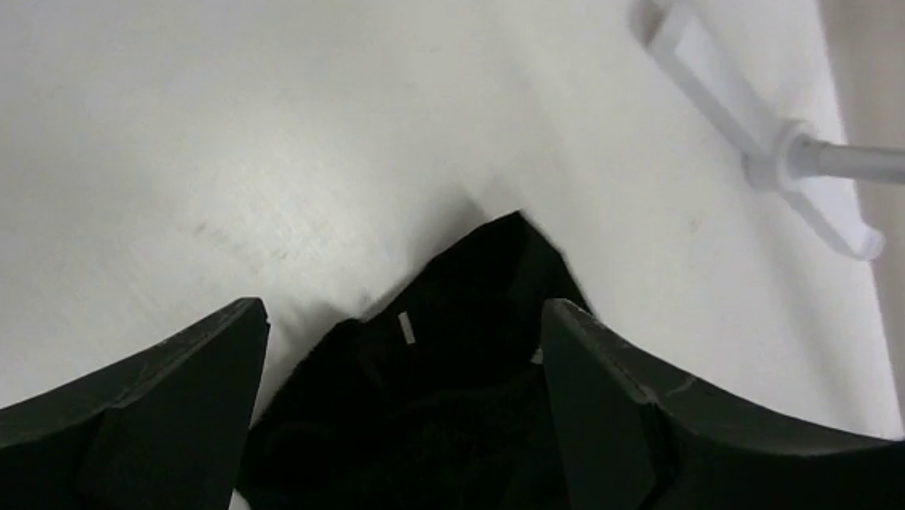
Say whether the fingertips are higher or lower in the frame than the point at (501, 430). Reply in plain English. In the frame, the fingertips appear higher than the point at (501, 430).
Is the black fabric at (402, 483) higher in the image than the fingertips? No.
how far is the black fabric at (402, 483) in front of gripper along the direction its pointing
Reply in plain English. About 1.4 cm, forward only.
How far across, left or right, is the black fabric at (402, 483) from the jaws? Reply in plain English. Around 0.7 cm left.
